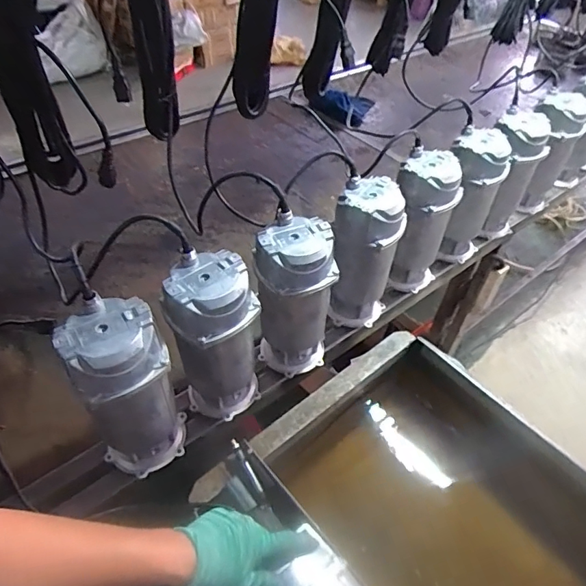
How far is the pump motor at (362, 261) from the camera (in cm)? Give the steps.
Endpoints: (372, 176), (364, 327)
Real size ≈ 30.4 cm
Apparent size = √((372 - 364)² + (327 - 176)²) = 151 px
Focal length ≈ 460 px
Distance = focal length · real size / apparent size = 460 · 30.4 / 151 = 92.6 cm
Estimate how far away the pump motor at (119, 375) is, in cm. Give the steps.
Endpoints: (88, 300), (165, 466)
Real size ≈ 27.3 cm
Apparent size = √((165 - 88)² + (466 - 300)²) = 183 px
Distance = focal length · real size / apparent size = 460 · 27.3 / 183 = 68.6 cm
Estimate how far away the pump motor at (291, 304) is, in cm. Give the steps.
Endpoints: (287, 212), (299, 375)
Real size ≈ 29.6 cm
Apparent size = √((299 - 287)² + (375 - 212)²) = 163 px
Distance = focal length · real size / apparent size = 460 · 29.6 / 163 = 83.5 cm
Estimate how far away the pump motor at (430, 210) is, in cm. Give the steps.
Endpoints: (422, 145), (410, 292)
Real size ≈ 32.2 cm
Apparent size = √((422 - 410)² + (292 - 145)²) = 147 px
Distance = focal length · real size / apparent size = 460 · 32.2 / 147 = 100.8 cm
